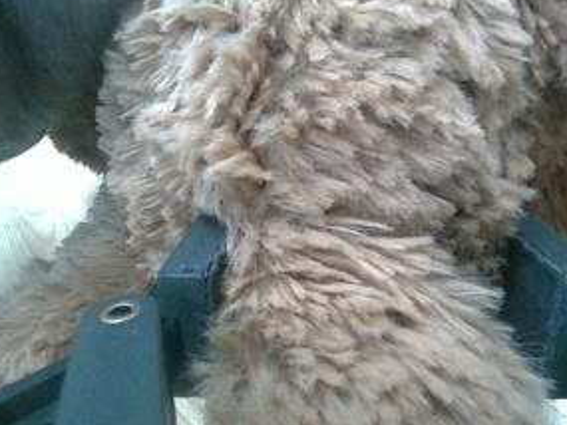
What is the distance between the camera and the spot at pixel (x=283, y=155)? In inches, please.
3.1 in
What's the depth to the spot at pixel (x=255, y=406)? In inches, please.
2.7 in
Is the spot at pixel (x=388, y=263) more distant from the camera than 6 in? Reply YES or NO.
NO
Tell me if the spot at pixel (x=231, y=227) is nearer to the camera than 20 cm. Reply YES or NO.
YES
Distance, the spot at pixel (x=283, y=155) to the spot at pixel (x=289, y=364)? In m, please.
0.035 m
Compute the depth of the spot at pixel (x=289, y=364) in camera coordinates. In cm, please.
6.8 cm
